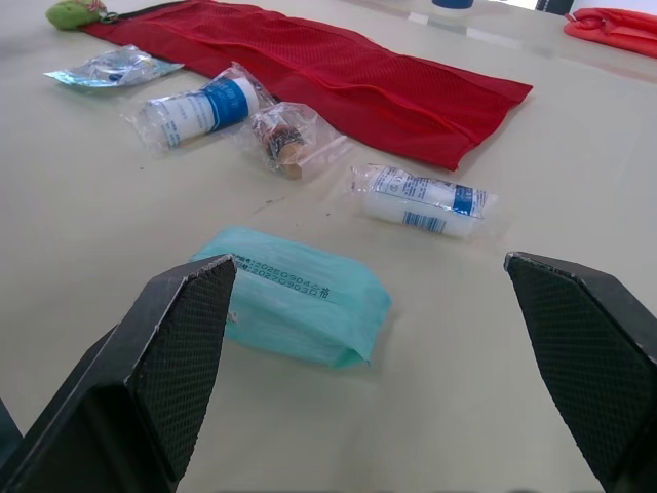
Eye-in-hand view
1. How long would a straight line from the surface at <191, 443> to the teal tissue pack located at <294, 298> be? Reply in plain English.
The distance from the surface at <191, 443> to the teal tissue pack located at <294, 298> is 9.9 cm.
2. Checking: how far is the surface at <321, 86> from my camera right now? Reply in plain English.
The depth at the surface at <321, 86> is 34.4 cm.
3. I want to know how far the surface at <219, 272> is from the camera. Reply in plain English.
In camera coordinates, the surface at <219, 272> has a depth of 9.2 cm.
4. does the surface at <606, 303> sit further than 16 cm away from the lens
No
